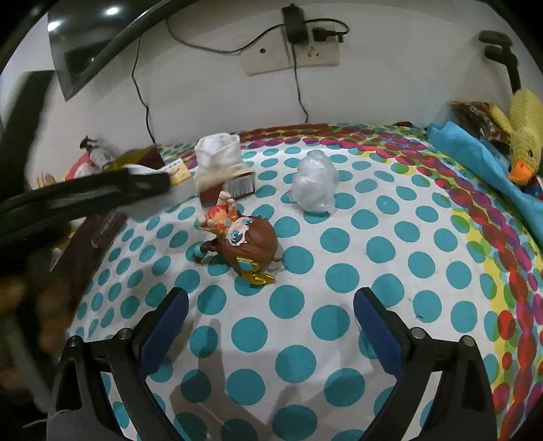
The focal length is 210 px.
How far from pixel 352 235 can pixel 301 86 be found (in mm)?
304

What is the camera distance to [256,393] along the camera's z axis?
9.5 cm

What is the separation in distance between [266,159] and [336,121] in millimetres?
180

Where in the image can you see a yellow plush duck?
[524,132]

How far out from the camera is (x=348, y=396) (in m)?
0.083

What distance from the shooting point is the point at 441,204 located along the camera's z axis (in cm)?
15.9

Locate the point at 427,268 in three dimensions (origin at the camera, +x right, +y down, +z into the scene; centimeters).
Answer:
(11.7, 2.9, 12.3)

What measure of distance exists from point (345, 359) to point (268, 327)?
0.175ft

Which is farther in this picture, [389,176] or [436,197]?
[389,176]

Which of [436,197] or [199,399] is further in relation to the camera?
[436,197]

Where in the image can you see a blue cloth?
(475, 163)

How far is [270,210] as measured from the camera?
20.3 cm

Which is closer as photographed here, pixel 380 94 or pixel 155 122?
pixel 380 94

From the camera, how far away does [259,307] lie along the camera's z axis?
0.137 m

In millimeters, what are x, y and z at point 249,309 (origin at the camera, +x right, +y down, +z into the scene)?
(-15, 55, 137)

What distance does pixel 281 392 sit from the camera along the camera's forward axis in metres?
0.093

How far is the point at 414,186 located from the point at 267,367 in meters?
0.219

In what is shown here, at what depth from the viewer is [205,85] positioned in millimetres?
339

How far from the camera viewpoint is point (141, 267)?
187mm
